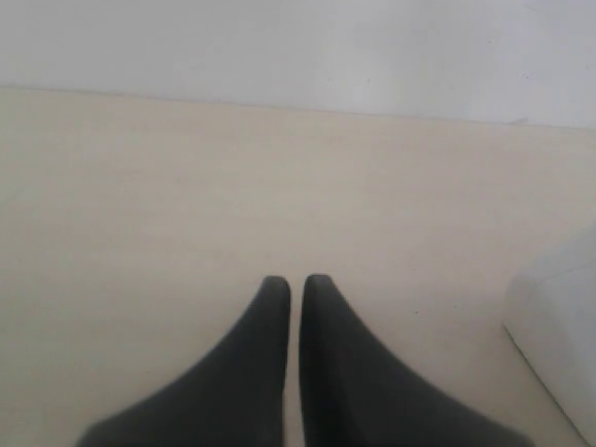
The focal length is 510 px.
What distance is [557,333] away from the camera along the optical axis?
1.020ft

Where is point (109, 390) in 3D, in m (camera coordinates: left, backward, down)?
(0.112, -0.312, 0.099)

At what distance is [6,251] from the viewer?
1.318ft

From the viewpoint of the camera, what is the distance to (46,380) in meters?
0.314

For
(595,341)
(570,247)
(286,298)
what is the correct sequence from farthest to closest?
(570,247), (595,341), (286,298)

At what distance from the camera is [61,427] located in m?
0.291

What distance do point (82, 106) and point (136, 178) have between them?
0.189 meters

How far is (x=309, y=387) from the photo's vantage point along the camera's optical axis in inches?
3.97

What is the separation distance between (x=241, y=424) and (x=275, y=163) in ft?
1.645

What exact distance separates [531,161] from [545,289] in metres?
0.335

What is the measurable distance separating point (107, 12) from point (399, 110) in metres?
0.385

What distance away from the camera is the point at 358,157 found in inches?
22.82

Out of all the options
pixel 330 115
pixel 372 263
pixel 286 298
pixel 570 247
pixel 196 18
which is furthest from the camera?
pixel 330 115

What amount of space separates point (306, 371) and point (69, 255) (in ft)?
1.145

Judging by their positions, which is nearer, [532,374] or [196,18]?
[532,374]

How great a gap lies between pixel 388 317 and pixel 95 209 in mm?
272

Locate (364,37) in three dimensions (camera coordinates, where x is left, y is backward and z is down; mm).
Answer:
(-83, -617, -230)

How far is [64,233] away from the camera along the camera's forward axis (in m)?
0.425

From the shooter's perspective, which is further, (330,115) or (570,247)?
(330,115)

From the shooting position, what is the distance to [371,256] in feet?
1.423

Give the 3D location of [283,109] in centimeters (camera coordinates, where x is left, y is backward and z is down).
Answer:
(1.9, -67.3, -15.3)

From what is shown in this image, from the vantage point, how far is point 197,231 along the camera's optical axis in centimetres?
44.2

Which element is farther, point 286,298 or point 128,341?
point 128,341
